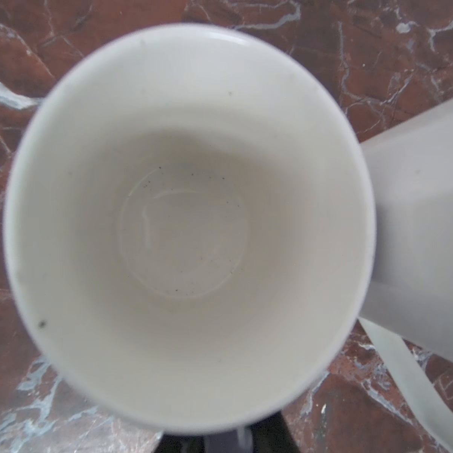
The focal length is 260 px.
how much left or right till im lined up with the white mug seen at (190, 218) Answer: 15 mm left
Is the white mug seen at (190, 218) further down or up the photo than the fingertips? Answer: up
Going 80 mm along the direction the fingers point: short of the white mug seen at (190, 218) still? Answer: no
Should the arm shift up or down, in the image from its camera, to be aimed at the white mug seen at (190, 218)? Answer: up
